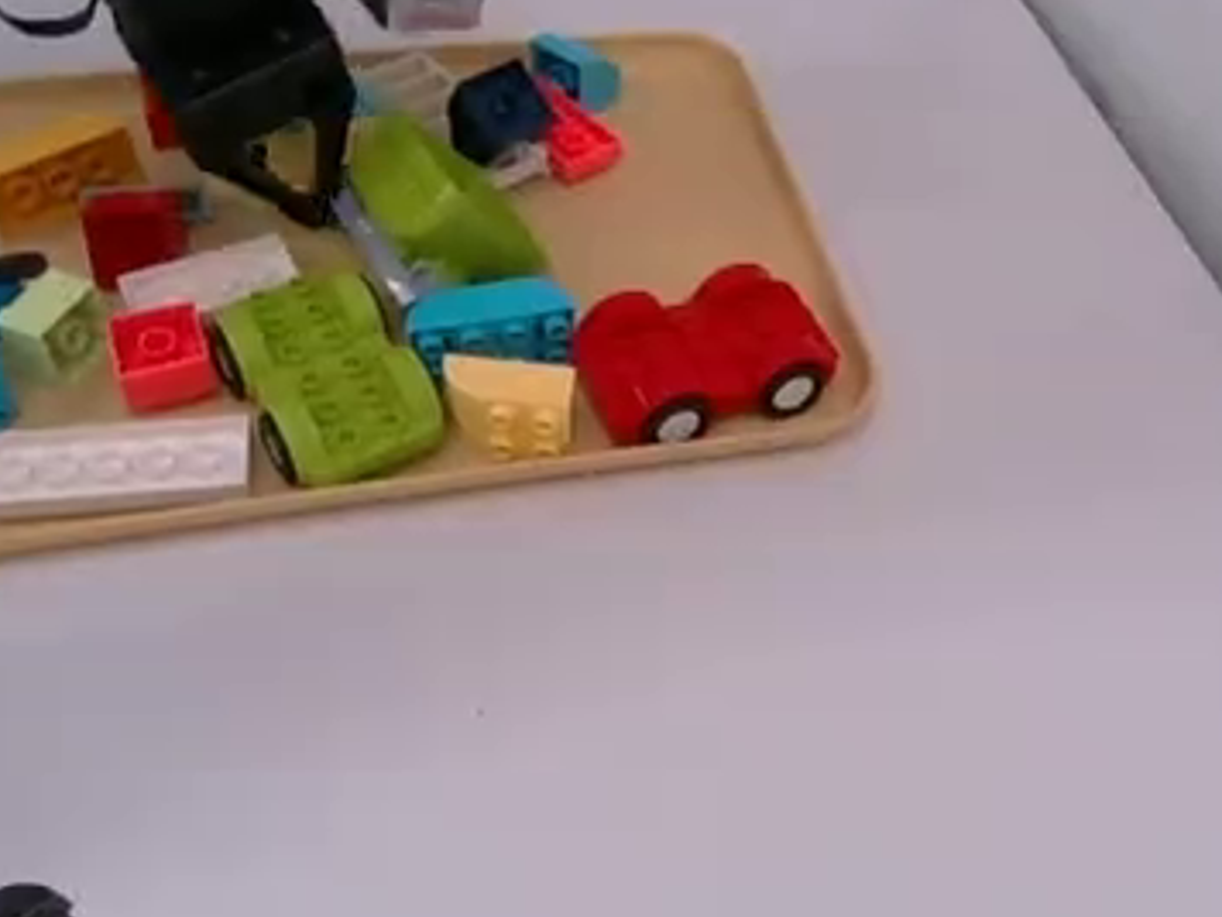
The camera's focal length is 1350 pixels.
To centre the green car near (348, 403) in the next shot, should the wrist yaw right or left?
(a) right
(b) left
Answer:
(b)
To get rid of the green car with a single half-width crop, which side should I cut away, left or right?
(a) right
(b) left
Answer:
(b)
Which of the green car or the blue block near (568, 66) would a wiper moving upward from the image's bottom border reach sooner?
(a) the blue block
(b) the green car
Answer:
(b)
If your eyes travel up the frame, which of the yellow block near (506, 403) or the blue block near (568, 66) is the final one they meet?
(a) the yellow block
(b) the blue block
Answer:
(b)
